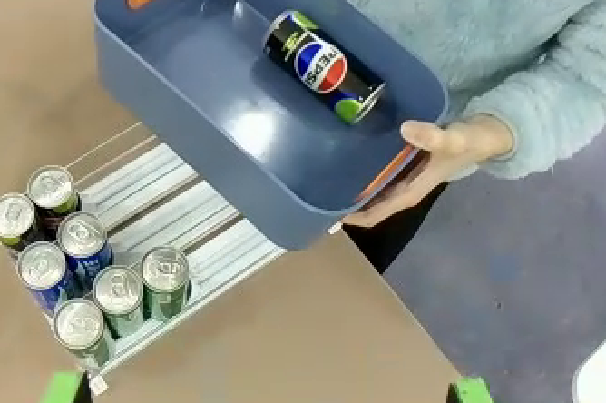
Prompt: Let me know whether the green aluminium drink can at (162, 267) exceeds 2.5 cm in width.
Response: Yes

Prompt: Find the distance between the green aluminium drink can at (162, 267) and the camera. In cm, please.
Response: About 66.1 cm

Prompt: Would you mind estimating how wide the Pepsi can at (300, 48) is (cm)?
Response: About 4.6 cm

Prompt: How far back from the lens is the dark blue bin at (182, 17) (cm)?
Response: About 64.7 cm

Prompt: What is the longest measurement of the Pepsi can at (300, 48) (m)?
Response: About 0.125 m

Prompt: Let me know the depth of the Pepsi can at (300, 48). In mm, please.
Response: About 599 mm

